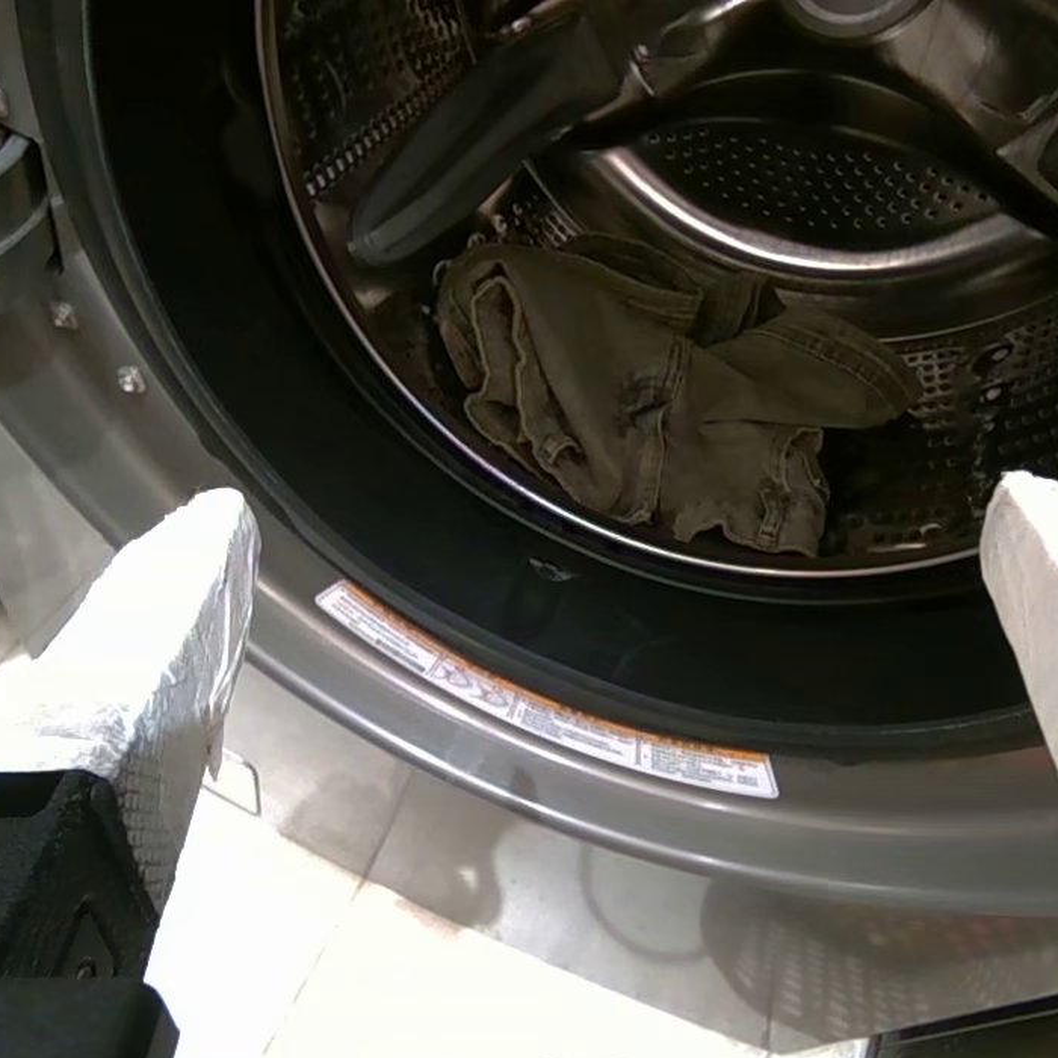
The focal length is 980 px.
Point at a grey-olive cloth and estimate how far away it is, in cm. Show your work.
Position in the image: (662, 387)
Opposite edges: (437, 322), (822, 439)
Apparent span = sqrt((822 - 437)^2 + (439 - 322)^2) = 402 px
Actual span ≈ 24.7 cm
Depth = focal length * actual span / apparent span = 980 * 24.7 / 402 = 60.2 cm
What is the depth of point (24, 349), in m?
0.37
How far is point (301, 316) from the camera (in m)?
0.42
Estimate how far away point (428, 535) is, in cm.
44.6
